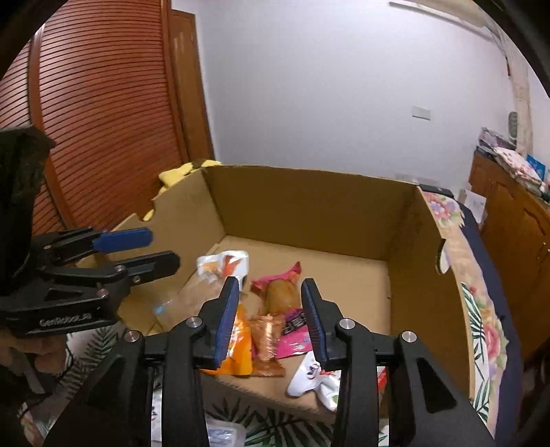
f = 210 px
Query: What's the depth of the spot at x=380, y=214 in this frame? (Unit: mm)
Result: 241 millimetres
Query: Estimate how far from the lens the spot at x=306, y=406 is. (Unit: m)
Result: 0.138 metres
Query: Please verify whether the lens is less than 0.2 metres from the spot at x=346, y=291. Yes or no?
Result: No
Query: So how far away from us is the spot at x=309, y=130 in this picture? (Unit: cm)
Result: 164.9 centimetres
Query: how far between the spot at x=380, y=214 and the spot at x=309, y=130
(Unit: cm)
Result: 163.8 centimetres
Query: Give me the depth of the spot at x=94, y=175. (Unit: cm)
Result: 57.4 centimetres
